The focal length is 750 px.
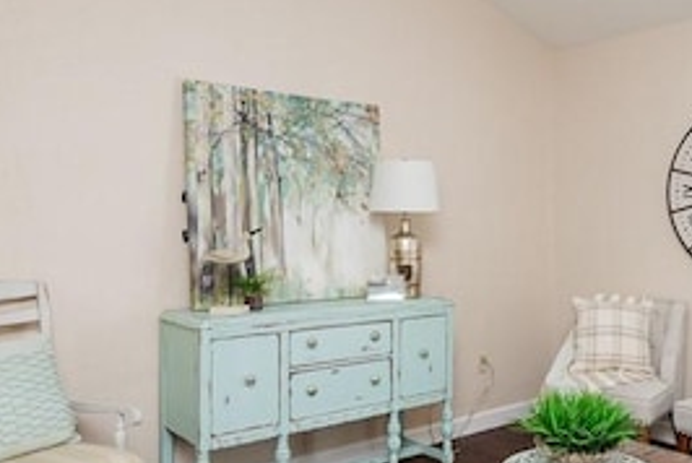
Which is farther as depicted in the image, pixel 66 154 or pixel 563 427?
pixel 66 154

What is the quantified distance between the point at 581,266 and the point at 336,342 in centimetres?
182

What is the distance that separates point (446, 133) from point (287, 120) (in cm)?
99

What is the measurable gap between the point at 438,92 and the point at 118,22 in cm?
166

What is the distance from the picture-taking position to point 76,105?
315cm

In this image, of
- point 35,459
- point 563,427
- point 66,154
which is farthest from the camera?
point 66,154

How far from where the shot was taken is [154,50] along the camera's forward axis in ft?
10.8

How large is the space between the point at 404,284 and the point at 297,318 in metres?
0.79

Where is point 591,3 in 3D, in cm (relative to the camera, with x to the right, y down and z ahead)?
(135, -124, 389)

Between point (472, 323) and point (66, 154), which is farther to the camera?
point (472, 323)

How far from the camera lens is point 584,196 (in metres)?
4.34

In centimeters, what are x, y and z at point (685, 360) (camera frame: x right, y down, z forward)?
(180, 69, 371)

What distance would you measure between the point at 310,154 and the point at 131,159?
2.59 feet

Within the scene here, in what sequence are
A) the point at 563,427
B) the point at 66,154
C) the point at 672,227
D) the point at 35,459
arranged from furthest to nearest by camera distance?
the point at 672,227, the point at 66,154, the point at 35,459, the point at 563,427

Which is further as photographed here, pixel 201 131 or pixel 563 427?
pixel 201 131

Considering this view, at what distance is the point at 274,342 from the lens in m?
3.14

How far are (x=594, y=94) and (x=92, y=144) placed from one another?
2720 mm

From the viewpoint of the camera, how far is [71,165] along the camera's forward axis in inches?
124

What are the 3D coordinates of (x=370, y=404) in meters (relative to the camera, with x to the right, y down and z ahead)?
(0.14, 0.77, 3.38)

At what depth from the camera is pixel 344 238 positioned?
3.73 metres

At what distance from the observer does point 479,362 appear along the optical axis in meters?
4.27

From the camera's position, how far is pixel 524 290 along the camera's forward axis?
448cm

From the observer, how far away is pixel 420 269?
3.87m
